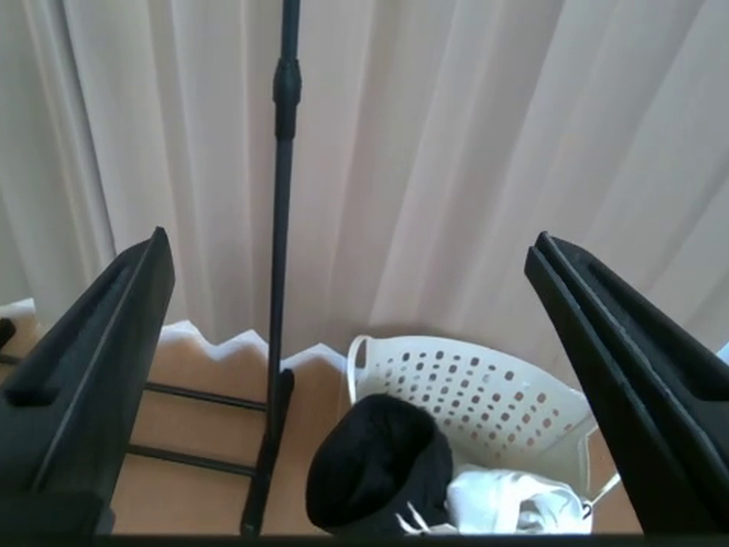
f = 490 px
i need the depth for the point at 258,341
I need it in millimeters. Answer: It's about 1314 mm away.
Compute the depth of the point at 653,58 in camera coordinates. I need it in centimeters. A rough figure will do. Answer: 80 cm from the camera.
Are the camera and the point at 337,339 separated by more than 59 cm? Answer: Yes.
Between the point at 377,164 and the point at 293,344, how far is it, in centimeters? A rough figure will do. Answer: Straight line: 54 cm.
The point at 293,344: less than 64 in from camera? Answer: Yes.
